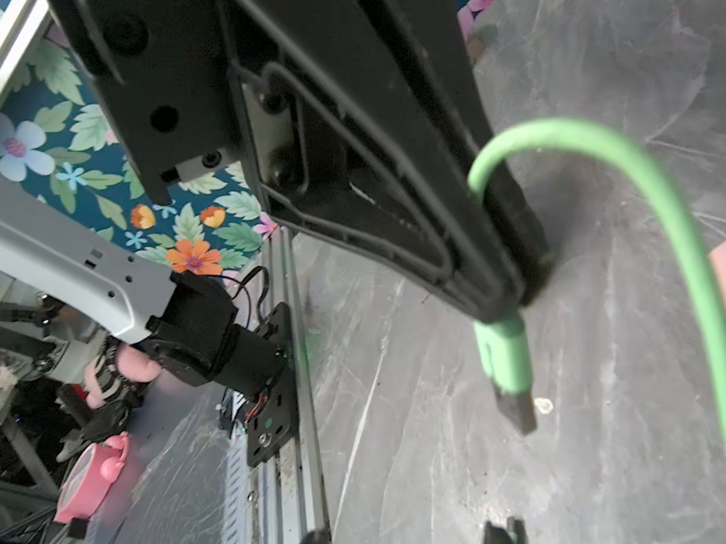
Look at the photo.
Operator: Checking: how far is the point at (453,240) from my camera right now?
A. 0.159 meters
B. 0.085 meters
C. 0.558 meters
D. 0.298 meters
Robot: B
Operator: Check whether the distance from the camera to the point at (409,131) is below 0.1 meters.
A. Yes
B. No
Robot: A
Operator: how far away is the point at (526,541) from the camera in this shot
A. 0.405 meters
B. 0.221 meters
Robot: B
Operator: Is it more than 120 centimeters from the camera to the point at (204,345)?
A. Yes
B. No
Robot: B
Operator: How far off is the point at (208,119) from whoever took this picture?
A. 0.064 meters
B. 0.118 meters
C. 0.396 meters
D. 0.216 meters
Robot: B
